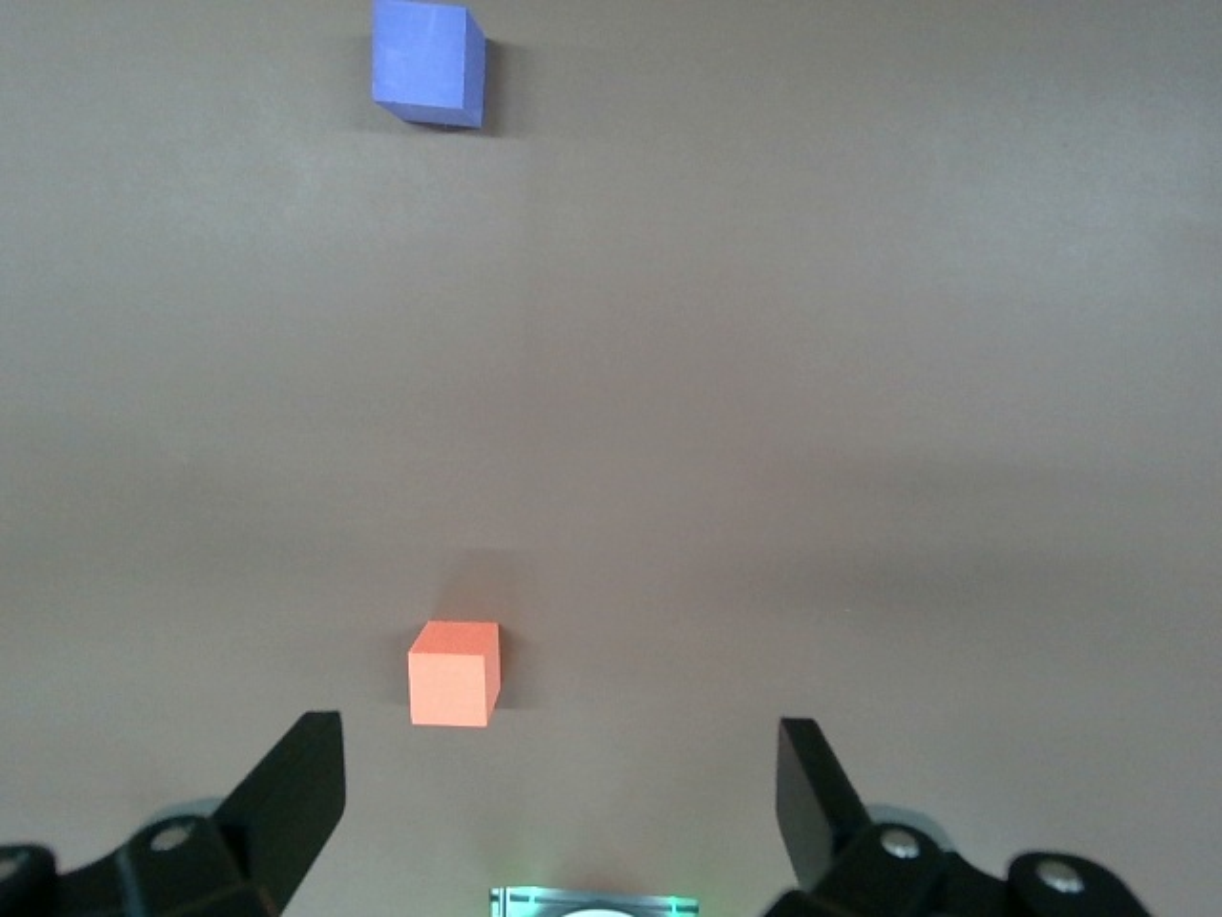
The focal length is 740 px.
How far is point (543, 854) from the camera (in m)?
0.681
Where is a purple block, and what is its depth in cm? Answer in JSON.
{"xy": [422, 62], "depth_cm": 47.1}
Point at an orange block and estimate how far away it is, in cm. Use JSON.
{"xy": [453, 671], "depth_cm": 57.1}
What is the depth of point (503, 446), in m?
0.591
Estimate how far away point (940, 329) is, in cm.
56.1
